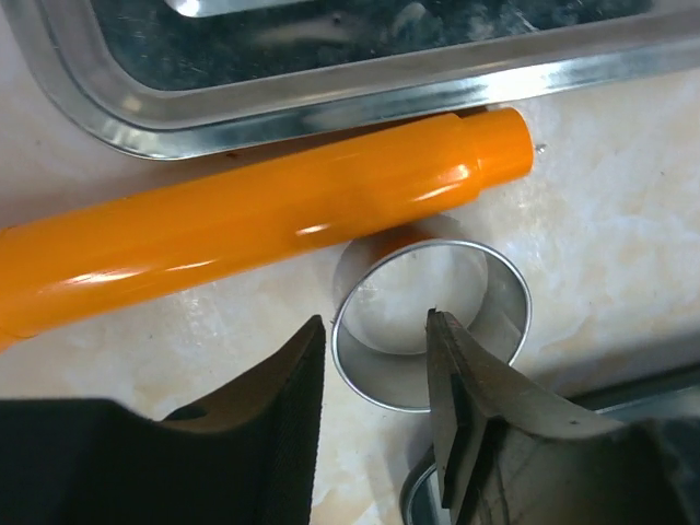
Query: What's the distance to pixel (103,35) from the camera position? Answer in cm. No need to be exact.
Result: 15 cm
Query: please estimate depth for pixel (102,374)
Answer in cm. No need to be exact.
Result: 20 cm
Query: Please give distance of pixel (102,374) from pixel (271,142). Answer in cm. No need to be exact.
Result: 12 cm
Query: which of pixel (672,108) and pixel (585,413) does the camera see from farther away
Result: pixel (672,108)
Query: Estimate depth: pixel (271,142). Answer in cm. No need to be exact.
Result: 17 cm
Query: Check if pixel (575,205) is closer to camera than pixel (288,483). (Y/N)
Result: N
